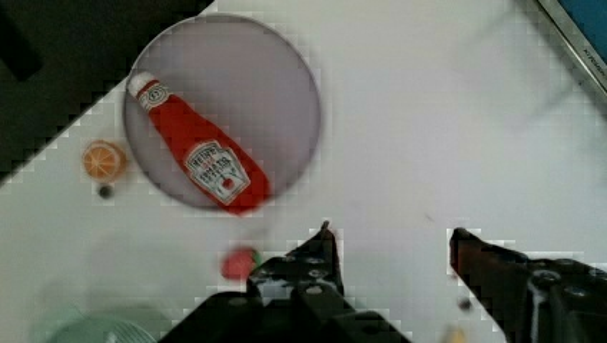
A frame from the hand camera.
- Locate the round grey plate and estimate the distance from the camera (mm).
= (278,86), 578mm
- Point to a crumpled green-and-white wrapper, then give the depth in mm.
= Not in frame.
- How much distance separates the camera from the surface at (202,225) in mm?
= 590
